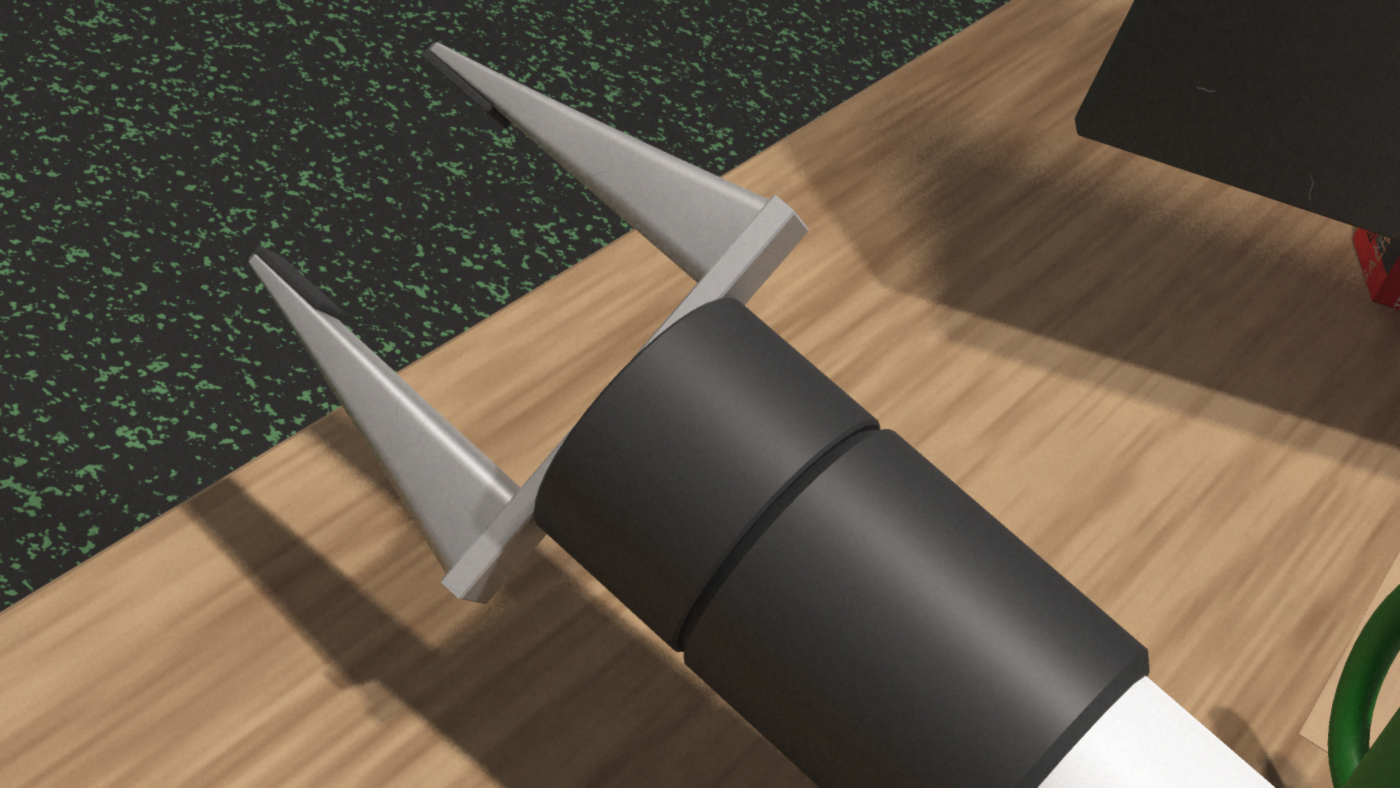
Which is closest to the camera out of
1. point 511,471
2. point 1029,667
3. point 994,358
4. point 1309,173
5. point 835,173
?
point 1029,667

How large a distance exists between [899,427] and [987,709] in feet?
0.772

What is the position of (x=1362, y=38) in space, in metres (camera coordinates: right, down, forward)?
(0.171, -0.092, 0.659)

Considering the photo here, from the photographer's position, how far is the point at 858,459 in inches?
19.43

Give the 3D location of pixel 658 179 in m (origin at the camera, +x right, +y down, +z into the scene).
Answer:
(-0.009, -0.044, 0.524)

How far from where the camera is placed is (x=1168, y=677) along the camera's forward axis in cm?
65.6

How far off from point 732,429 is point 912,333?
0.257m

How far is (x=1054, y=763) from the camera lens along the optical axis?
47.1 cm

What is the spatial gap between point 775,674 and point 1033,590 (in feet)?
0.170

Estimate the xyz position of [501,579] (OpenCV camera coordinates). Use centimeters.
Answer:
(-4.2, 3.9, 53.3)

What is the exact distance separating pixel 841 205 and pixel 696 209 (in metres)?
0.268

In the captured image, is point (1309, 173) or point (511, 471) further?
point (1309, 173)

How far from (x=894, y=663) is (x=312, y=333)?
146 millimetres

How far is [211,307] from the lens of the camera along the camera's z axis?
2.049 metres

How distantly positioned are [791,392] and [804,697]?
60 mm

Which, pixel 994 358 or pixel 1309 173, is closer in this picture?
pixel 1309 173

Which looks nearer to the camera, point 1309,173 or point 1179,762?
point 1179,762

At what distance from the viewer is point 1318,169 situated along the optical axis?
2.238ft

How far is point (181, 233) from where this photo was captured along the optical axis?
2.112 metres

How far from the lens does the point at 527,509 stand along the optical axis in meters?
0.519

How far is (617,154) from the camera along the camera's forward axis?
1.730 ft

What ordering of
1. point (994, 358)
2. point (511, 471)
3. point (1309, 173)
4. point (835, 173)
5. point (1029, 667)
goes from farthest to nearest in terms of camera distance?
point (835, 173)
point (994, 358)
point (1309, 173)
point (511, 471)
point (1029, 667)

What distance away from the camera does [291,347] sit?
2.044m
